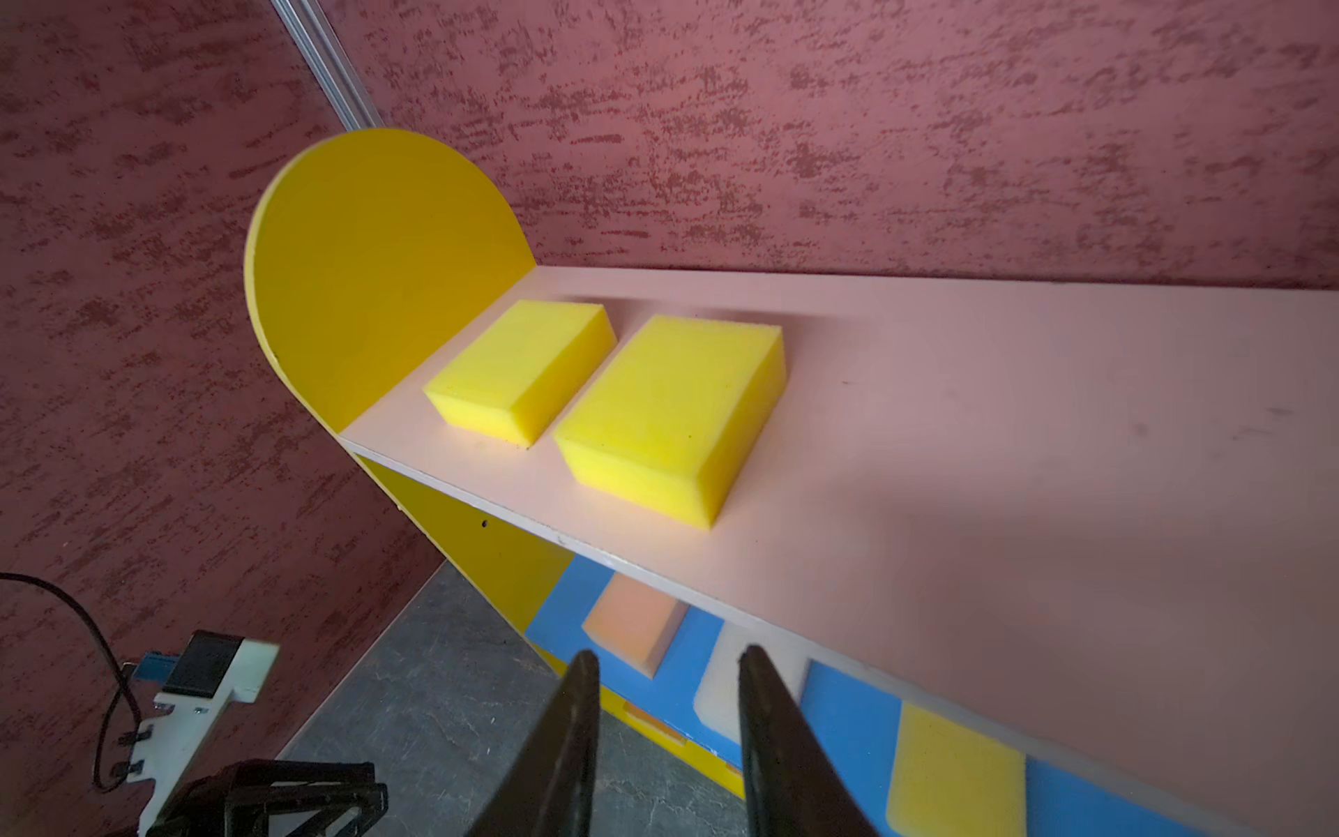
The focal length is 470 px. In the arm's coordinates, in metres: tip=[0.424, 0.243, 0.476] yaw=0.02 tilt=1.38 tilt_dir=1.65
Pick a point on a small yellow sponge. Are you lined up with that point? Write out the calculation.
Small yellow sponge: pixel (518, 373)
Spot straight below the gripper: (710, 773)
Error right in the image ≈ -0.081 m
Error up in the image ≈ 0.162 m
Image right, in the arm's axes = (cos(yaw), sin(yaw)) = (cos(0.02), sin(0.02)) = (1.000, 0.020)
Image up, in the arm's axes = (-sin(yaw), cos(yaw)) = (-0.020, 1.000)
Move = error right * image right + error up * image up = -0.081 * (1.000, 0.020) + 0.162 * (-0.020, 1.000) = (-0.084, 0.160) m
Target = tip + move = (0.424, 0.243) + (-0.084, 0.160) = (0.340, 0.403) m
Length of the move = sqrt((-0.084)^2 + 0.160^2) = 0.181 m
Lined up (within 0.02 m)? 0.181 >= 0.02, so no
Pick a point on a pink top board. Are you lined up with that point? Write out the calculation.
Pink top board: pixel (1029, 507)
Spot straight below the gripper: (710, 773)
Error right in the image ≈ 0.114 m
Error up in the image ≈ 0.060 m
Image right, in the arm's axes = (cos(yaw), sin(yaw)) = (cos(0.02), sin(0.02)) = (1.000, 0.020)
Image up, in the arm's axes = (-sin(yaw), cos(yaw)) = (-0.020, 1.000)
Move = error right * image right + error up * image up = 0.114 * (1.000, 0.020) + 0.060 * (-0.020, 1.000) = (0.113, 0.062) m
Target = tip + move = (0.424, 0.243) + (0.113, 0.062) = (0.537, 0.305) m
Length of the move = sqrt(0.113^2 + 0.062^2) = 0.129 m
Lined up (within 0.02 m)? 0.129 >= 0.02, so no
